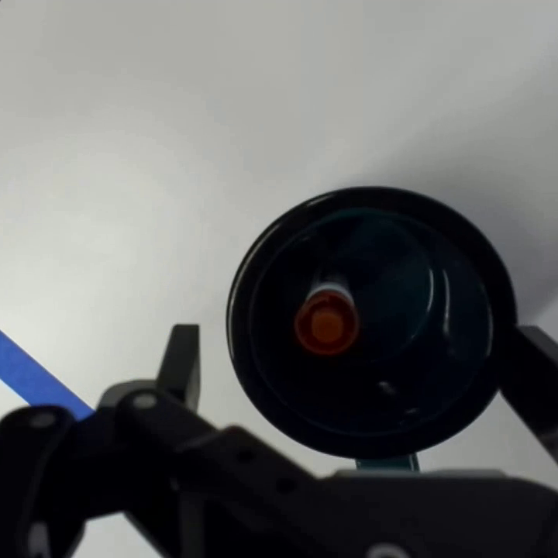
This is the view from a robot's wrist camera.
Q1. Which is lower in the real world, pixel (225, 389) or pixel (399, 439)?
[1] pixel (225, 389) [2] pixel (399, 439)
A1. 1

